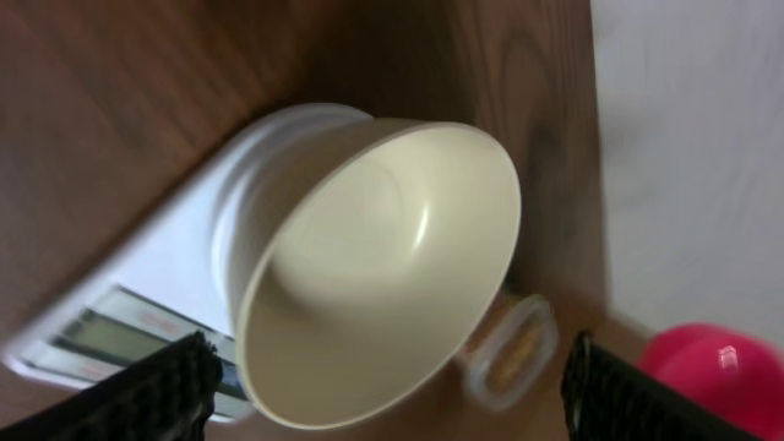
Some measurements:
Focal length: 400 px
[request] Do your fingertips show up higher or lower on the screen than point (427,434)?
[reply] Higher.
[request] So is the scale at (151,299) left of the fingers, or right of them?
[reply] Left.
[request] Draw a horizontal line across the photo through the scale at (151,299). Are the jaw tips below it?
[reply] Yes.
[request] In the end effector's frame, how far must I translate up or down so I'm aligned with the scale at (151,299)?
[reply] Down by 0.052 metres.
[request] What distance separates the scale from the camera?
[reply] 0.201 metres.
